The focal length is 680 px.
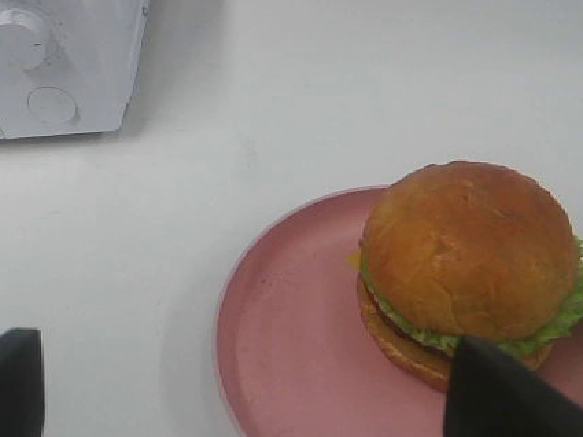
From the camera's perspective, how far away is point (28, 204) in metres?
0.504

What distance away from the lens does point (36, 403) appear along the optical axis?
0.110 metres

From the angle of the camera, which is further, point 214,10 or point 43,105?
point 214,10

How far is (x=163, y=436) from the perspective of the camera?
37.4 centimetres

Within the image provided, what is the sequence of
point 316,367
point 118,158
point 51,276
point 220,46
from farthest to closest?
point 220,46 → point 118,158 → point 51,276 → point 316,367

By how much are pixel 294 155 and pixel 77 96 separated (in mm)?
167

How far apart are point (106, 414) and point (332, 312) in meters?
0.143

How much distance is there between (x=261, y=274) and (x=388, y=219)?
0.350 ft

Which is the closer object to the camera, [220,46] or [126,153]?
[126,153]

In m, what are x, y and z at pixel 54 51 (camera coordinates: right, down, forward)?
(-0.165, -0.116, 0.468)

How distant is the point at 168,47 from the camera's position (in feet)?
2.042

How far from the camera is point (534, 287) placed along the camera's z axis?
12.47 inches

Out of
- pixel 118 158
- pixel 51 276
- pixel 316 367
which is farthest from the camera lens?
pixel 118 158

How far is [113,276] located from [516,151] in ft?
0.965

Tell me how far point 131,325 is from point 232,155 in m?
0.159

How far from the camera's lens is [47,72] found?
481 millimetres

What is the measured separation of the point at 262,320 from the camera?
41.3 cm

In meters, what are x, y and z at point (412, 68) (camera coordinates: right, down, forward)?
(0.099, -0.124, 0.573)

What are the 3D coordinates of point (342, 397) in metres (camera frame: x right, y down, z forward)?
(0.027, 0.097, 0.378)

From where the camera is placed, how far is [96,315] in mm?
430

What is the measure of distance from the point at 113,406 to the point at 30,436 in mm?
298

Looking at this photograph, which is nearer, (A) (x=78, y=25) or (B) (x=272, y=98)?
(A) (x=78, y=25)

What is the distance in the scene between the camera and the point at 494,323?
319 mm
